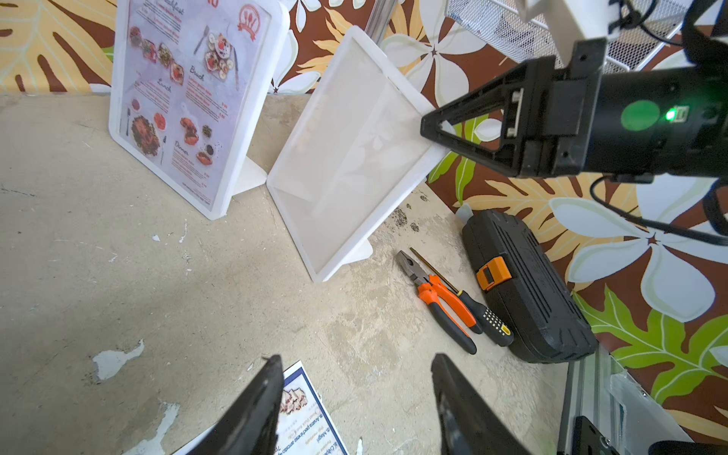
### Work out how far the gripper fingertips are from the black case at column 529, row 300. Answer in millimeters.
381 mm.

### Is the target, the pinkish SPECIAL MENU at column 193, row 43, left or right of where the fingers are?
Left.

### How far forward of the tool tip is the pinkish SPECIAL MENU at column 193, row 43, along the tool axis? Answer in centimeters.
21.5 cm.

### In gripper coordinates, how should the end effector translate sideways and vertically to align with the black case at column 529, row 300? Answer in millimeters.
Right 249 mm, then down 177 mm.

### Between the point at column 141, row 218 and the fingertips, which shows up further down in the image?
The fingertips.

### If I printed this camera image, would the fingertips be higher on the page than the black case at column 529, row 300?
No.

